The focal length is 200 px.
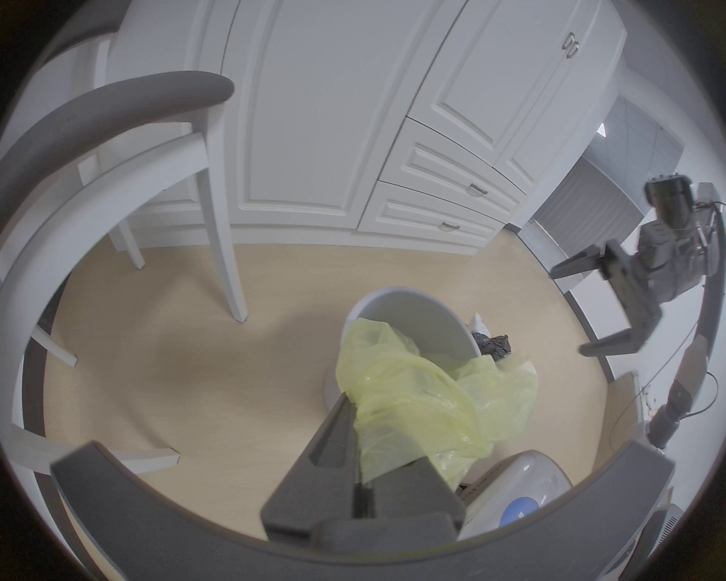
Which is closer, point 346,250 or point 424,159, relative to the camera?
point 424,159

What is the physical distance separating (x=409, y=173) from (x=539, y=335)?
1102mm

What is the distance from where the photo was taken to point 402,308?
12.78 inches

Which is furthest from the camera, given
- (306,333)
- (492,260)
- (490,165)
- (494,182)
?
(492,260)

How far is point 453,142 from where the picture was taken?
0.44 m

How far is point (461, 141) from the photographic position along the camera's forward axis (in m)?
0.44

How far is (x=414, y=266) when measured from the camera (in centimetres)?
76.8

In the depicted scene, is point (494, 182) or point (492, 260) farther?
point (492, 260)

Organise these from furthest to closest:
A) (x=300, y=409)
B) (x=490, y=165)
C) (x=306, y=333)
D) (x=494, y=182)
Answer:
(x=494, y=182) → (x=490, y=165) → (x=306, y=333) → (x=300, y=409)

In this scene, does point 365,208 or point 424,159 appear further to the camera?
point 365,208

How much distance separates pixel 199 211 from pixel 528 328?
1.44 metres

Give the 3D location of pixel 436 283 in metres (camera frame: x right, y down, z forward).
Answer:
(0.292, -0.033, 0.752)

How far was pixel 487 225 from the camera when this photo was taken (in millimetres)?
825

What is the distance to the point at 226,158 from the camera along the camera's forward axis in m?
0.32

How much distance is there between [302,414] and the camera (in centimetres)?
34.1

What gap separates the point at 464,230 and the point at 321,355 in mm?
789

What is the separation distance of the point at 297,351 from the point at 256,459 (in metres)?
0.24

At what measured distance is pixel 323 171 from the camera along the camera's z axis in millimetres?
432

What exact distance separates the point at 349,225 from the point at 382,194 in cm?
14.2

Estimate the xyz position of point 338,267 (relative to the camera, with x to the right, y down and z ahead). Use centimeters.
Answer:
(-7.7, -7.4, 61.6)

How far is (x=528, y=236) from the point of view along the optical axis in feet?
7.24

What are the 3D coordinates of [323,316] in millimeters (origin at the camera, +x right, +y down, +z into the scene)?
(-100, 63, 496)

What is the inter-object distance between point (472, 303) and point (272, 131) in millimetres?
878
